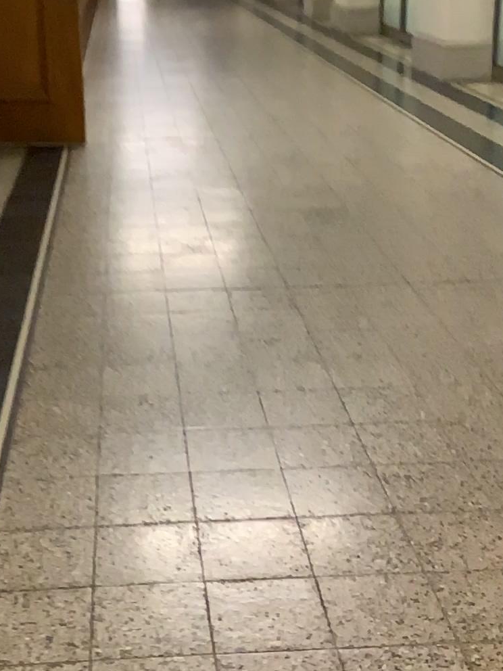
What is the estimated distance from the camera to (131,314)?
3.20 m

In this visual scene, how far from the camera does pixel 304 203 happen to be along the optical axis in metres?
4.29

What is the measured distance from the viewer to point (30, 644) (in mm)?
1795

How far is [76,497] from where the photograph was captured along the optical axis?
224 cm

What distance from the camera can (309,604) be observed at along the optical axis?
1.92 metres

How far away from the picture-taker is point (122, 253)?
3727mm

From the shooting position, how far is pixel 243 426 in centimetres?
255

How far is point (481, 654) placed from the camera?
5.92ft

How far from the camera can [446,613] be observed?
6.24ft

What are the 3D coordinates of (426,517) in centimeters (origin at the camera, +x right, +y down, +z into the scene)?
(34, 35, 218)

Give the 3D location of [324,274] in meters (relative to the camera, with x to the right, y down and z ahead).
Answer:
(0.24, -0.20, 3.53)

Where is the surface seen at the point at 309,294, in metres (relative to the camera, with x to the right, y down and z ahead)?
(0.18, -0.13, 3.36)
